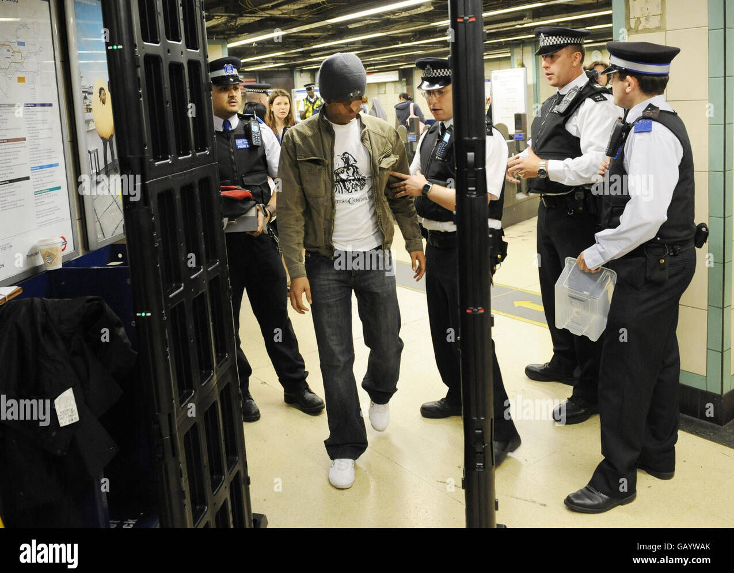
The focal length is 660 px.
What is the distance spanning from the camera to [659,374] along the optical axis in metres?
2.67

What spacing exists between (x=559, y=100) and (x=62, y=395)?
8.73ft

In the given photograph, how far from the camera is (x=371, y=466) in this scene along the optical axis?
2.98m

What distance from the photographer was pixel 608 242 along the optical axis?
8.17ft

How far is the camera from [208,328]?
6.23 feet

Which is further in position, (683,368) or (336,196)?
(683,368)

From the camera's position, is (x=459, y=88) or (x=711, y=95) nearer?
(x=459, y=88)

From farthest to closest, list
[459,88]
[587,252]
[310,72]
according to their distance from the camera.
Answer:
[310,72]
[587,252]
[459,88]

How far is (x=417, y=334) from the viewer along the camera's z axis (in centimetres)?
470

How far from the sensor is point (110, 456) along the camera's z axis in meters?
2.06

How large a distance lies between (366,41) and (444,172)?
47.4 feet

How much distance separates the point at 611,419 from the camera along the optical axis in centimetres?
260

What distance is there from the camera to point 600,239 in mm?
2521

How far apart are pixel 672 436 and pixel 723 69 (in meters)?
1.63

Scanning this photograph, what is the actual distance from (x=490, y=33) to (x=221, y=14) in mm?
7721

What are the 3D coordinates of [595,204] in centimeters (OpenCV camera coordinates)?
(111, -40, 318)

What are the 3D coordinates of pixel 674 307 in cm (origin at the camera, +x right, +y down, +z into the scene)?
(120, 8, 257)

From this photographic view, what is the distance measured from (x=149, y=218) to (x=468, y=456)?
0.92 metres

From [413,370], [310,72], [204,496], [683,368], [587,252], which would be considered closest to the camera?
[204,496]

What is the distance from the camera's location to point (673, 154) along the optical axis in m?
2.38

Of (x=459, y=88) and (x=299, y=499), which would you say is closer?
(x=459, y=88)

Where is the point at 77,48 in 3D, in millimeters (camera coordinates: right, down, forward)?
(-1255, -1031, 2838)

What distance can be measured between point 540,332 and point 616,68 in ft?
7.59
